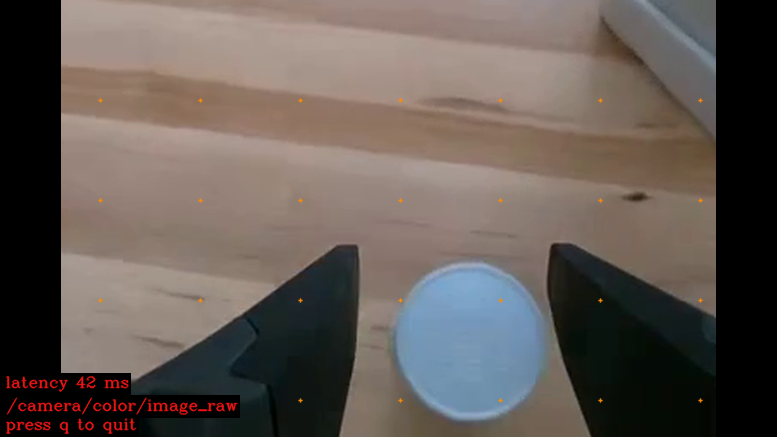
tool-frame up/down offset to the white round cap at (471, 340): 0.005 metres down
